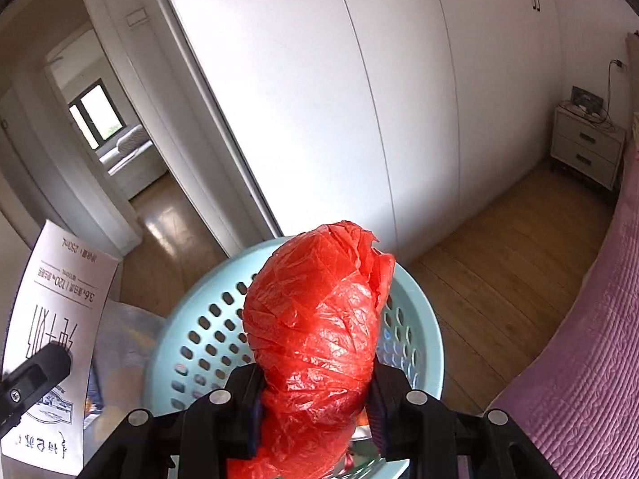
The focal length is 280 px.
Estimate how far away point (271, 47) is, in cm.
38.8
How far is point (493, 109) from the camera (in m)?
0.778
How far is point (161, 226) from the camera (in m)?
2.173
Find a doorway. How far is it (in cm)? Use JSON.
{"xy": [109, 135], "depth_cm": 339.6}
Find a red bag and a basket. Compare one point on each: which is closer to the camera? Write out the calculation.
Red bag: at (320, 337), depth ≈ 8.3 cm
Basket: at (428, 346), depth ≈ 17.3 cm
Depths: 8.3 < 17.3
Closer to the camera: red bag
